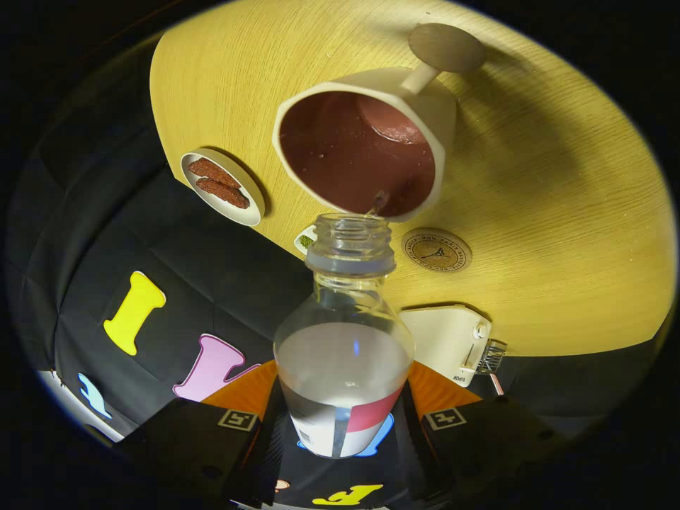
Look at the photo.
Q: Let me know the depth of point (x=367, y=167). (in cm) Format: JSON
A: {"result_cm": 14.6}
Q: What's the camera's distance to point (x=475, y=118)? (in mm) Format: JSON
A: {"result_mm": 120}
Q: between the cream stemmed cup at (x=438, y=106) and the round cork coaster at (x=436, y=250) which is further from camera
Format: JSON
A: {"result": "round cork coaster"}
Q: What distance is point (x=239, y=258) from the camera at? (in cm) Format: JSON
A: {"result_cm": 62.5}
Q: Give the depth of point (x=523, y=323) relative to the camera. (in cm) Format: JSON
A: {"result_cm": 32.7}
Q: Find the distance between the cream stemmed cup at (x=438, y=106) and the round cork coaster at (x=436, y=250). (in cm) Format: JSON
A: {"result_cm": 22.5}
